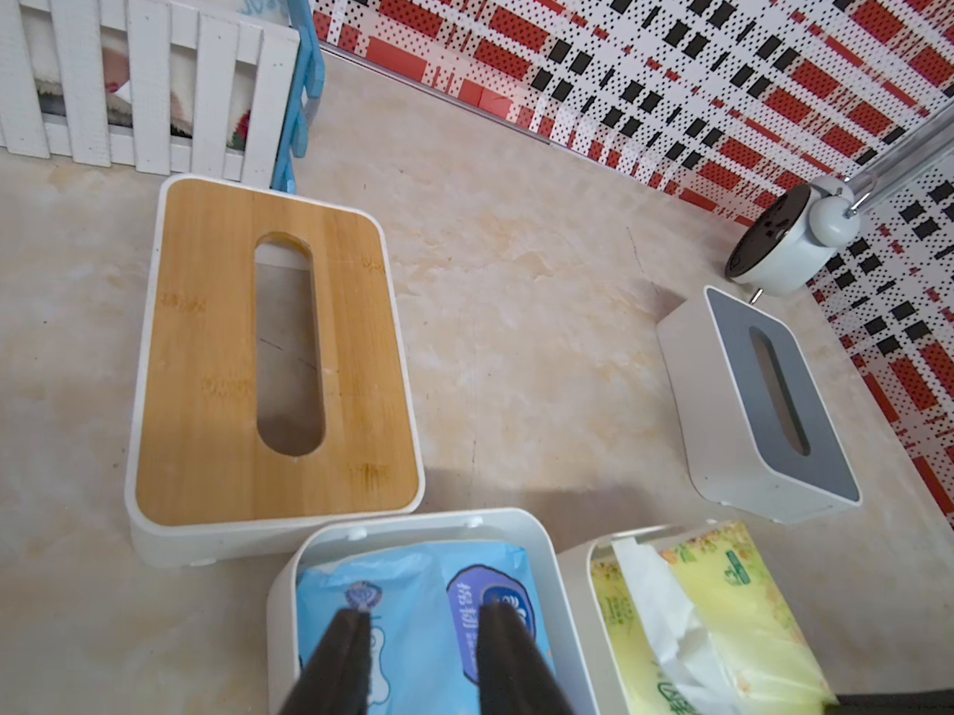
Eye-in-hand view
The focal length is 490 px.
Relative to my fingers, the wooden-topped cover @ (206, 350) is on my left.
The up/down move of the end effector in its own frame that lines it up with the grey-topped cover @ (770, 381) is 11.8 centimetres down.
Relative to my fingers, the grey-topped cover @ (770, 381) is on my right.
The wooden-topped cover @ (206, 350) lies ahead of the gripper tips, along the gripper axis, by 13.0 centimetres.
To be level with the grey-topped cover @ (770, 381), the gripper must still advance 30.4 centimetres.
